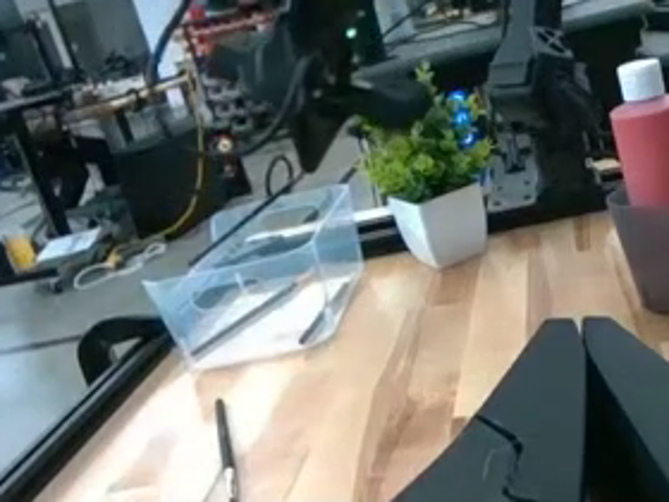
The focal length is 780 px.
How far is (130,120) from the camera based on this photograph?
481.6cm

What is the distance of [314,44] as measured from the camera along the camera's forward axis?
61.4 cm

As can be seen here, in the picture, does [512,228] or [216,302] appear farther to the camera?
[512,228]

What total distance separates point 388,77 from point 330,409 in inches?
10.82

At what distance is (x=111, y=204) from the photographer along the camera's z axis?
14.723 feet

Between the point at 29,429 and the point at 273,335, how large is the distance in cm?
252.8

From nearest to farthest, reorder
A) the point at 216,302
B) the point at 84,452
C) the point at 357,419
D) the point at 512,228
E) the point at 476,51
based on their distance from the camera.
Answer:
1. the point at 357,419
2. the point at 84,452
3. the point at 216,302
4. the point at 512,228
5. the point at 476,51

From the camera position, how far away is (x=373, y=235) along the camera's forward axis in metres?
0.811

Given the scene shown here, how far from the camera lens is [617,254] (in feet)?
2.012

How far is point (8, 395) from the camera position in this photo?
3295 millimetres

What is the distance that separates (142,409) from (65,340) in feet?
10.583

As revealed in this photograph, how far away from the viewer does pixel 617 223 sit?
0.492 m

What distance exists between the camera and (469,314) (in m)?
0.602

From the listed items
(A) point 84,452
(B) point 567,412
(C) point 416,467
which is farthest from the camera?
(A) point 84,452

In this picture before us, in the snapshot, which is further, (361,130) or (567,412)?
(361,130)

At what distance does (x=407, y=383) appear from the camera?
531 mm

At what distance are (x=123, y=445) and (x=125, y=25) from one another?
4699 millimetres

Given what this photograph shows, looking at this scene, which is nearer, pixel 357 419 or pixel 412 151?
pixel 357 419

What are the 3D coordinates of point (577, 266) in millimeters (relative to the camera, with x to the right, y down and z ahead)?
(201, 13, 619)

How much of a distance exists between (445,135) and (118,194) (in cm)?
400.1

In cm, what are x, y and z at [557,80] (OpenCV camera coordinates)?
(20.5, -15.8, 68.5)

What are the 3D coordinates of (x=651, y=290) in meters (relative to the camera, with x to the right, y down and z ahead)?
(0.214, 0.028, 0.497)

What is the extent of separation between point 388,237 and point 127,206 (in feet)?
12.273
